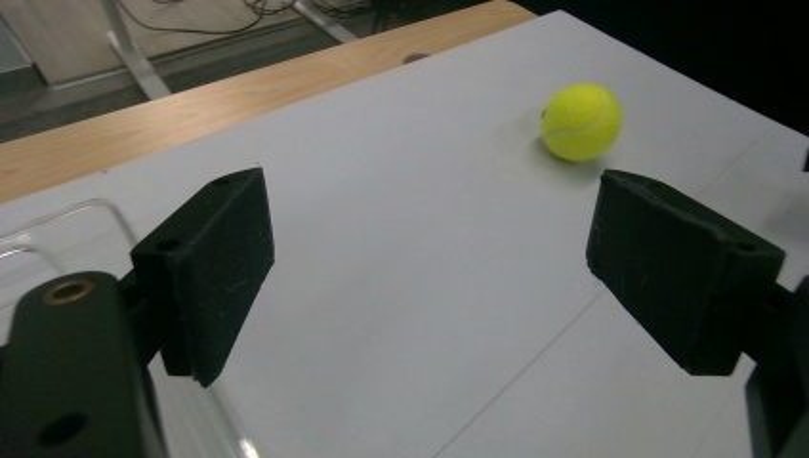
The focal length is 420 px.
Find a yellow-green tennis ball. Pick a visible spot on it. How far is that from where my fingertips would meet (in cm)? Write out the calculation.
Where the fingertips would meet: at (422, 211), depth ≈ 10.8 cm
Yellow-green tennis ball: at (580, 123), depth ≈ 33.6 cm
Forward = object depth − fingertip depth = 33.6 − 10.8 = 22.8 cm
Right of the fingertips ≈ 13.9 cm
Down from the fingertips ≈ -8.2 cm
Total distance = √(forward² + right² + down²) = √(22.8² + 13.9² + (-8.2)²) = 27.9 cm
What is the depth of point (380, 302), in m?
0.265
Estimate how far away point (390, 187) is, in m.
0.331
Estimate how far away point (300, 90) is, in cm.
43.9
